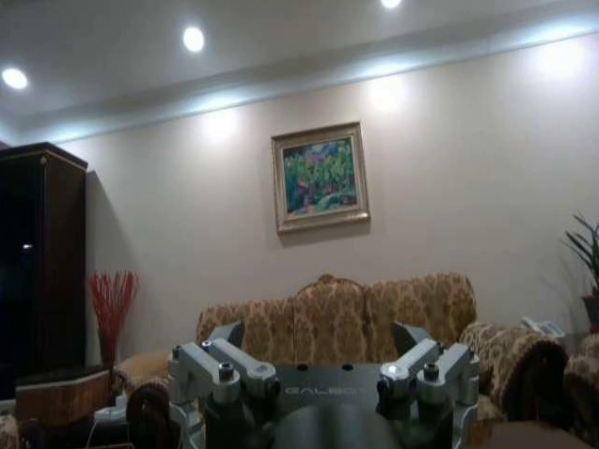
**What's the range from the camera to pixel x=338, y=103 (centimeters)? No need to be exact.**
277 cm

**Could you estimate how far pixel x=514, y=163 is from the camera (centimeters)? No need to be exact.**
253 cm

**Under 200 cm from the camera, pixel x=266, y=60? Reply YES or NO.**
NO

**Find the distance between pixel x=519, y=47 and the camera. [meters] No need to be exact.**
2.66 m

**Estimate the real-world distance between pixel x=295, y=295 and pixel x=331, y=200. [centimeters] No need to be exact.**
71 cm

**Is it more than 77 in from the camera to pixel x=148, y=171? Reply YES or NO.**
YES

